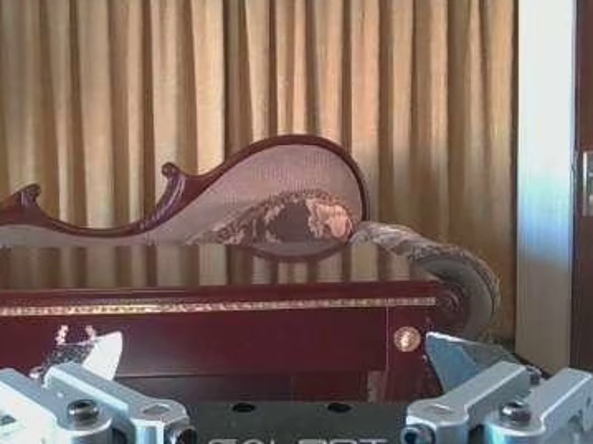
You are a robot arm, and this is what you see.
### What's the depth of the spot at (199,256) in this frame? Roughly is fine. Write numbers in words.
Four feet

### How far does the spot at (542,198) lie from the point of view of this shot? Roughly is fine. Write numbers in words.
Nine feet

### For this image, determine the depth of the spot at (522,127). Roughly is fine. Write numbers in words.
Ten feet

